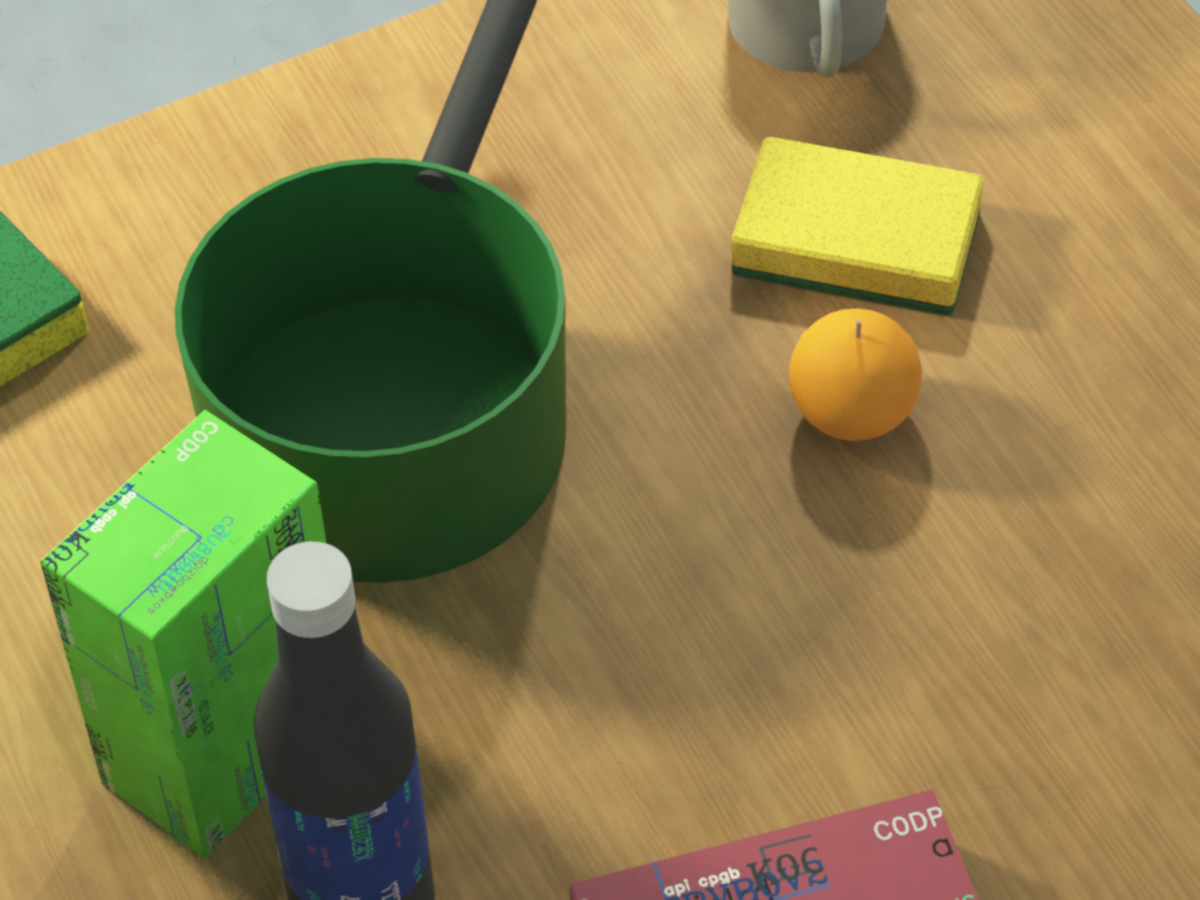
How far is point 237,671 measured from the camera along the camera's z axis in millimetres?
1276

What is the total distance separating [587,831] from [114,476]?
0.287m

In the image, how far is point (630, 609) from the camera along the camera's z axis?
4.620 ft

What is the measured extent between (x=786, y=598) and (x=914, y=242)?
19.6 centimetres

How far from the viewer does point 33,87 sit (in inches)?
108.30

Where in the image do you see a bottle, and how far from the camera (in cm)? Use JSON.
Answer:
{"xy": [337, 745], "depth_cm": 118.5}

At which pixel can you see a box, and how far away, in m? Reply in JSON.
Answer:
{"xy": [181, 624], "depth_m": 1.220}

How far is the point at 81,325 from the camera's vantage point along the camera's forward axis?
1.503 m

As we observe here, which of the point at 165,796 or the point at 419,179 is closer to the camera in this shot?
the point at 165,796

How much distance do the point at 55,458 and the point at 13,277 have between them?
0.092m

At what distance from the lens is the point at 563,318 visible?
4.558 ft

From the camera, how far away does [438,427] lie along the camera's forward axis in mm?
1467

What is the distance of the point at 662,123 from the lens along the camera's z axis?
1.585 metres

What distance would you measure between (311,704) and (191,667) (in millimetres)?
87

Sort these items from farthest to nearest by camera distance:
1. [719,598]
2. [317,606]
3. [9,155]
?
1. [9,155]
2. [719,598]
3. [317,606]

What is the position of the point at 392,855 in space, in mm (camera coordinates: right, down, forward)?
(-81, 158, 1248)

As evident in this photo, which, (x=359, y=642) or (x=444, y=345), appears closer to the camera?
(x=359, y=642)

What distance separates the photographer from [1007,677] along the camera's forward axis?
4.534ft

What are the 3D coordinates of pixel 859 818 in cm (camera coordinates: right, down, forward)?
(10.6, 15.0, 130.7)
